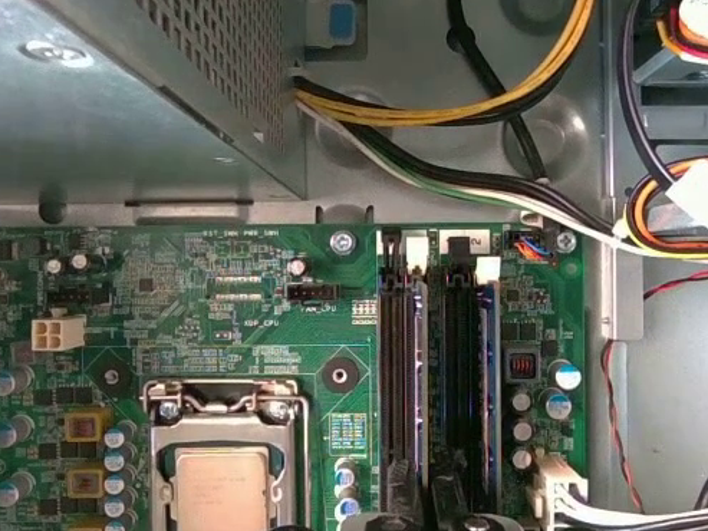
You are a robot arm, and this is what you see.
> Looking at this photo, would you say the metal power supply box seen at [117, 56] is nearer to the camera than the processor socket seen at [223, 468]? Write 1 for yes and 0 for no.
1
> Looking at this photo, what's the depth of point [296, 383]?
186 mm.
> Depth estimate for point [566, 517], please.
156 mm.
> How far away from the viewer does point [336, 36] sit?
196 mm.
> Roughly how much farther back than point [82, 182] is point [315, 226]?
31 mm.
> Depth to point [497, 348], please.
163 mm.
